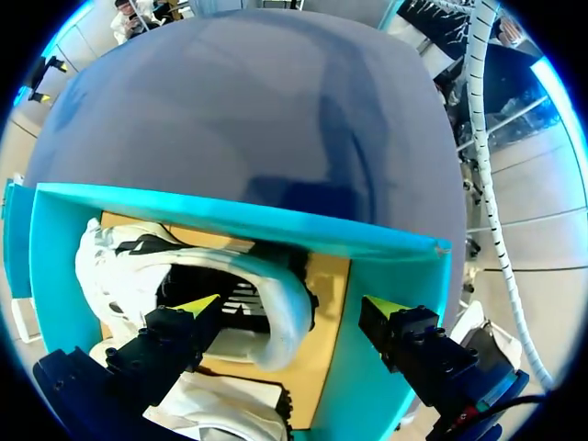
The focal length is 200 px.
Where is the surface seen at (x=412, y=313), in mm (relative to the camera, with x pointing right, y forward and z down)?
(54, 69, 40)

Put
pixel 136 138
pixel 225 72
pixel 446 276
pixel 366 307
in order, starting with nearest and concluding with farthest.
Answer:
pixel 446 276 → pixel 366 307 → pixel 136 138 → pixel 225 72

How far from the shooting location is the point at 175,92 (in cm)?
22.6

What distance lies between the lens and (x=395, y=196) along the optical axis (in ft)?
0.763

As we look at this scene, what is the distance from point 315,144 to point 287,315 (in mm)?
208

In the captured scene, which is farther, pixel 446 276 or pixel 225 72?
pixel 225 72

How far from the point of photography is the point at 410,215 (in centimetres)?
23.1

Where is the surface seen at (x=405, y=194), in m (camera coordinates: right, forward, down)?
(0.156, 0.235, -0.042)

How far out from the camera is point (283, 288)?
100 mm

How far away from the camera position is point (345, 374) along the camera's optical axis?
5.86 inches

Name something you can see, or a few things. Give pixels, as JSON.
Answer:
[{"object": "shoe", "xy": [111, 266]}]

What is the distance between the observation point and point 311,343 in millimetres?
194

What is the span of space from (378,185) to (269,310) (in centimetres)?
21.2

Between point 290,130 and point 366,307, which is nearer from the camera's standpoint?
point 366,307

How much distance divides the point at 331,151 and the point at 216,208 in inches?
7.82

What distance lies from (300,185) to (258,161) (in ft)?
0.192

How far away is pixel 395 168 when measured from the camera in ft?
0.783

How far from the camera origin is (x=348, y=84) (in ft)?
0.833
